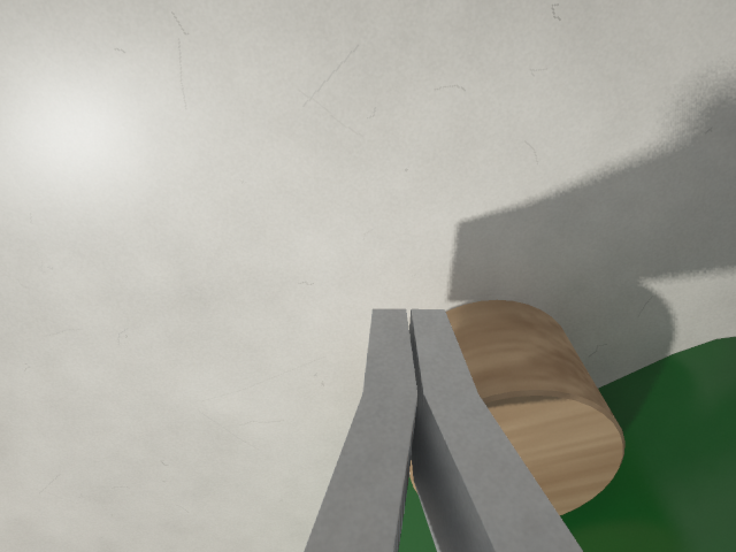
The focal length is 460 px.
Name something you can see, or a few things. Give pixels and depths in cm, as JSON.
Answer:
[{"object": "cylinder", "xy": [541, 398], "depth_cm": 9.8}]

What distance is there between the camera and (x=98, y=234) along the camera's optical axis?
0.12 metres

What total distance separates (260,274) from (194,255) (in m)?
0.02

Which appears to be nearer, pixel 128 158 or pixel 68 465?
pixel 128 158

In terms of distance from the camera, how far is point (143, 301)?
12.7cm

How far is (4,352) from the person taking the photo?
0.14 metres

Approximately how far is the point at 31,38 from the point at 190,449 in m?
0.13

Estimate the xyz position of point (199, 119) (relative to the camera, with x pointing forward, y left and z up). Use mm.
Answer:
(101, 37, 35)

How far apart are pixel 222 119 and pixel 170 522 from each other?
0.16 m

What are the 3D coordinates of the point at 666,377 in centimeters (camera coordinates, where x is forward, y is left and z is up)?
(13.4, -8.8, -3.0)

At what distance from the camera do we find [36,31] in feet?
0.30

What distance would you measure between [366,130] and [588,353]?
94mm

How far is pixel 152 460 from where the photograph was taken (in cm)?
16.3

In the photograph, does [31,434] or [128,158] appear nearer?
[128,158]

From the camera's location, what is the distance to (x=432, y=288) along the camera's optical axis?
0.12m

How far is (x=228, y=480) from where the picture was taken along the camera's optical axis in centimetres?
16.9

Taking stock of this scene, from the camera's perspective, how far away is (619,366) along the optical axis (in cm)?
14.0

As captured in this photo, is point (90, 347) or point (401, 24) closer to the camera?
point (401, 24)
